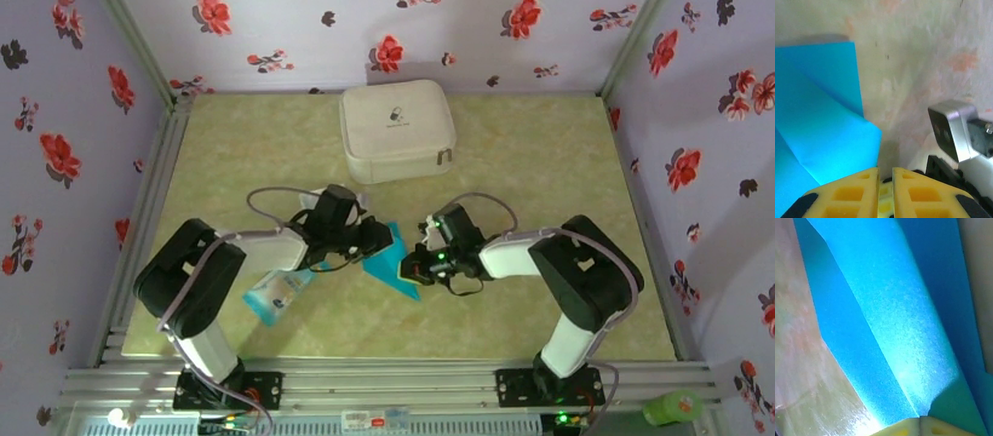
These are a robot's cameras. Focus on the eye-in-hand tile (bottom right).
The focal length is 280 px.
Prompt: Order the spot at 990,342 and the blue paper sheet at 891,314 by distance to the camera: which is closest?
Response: the spot at 990,342

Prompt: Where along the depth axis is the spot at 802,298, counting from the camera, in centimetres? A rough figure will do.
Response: 16 centimetres

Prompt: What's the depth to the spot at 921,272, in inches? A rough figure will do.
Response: 3 inches

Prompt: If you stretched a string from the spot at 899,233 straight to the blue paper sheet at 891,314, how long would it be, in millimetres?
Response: 25 millimetres

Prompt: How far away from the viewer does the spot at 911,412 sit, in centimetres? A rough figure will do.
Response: 10 centimetres

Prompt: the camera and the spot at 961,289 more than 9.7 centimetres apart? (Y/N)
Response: N

